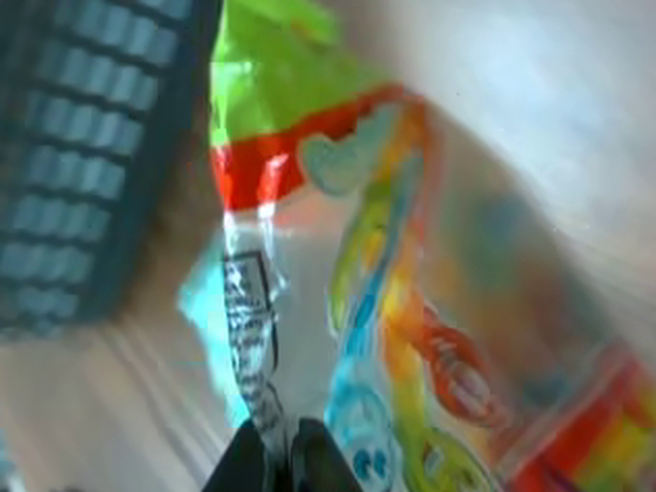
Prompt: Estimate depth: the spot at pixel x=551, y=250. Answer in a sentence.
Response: It's about 317 millimetres away.

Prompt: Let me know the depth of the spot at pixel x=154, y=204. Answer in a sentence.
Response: The spot at pixel x=154, y=204 sits about 534 millimetres away.

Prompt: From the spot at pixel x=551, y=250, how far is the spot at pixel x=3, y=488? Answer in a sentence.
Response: My estimate is 2379 millimetres.

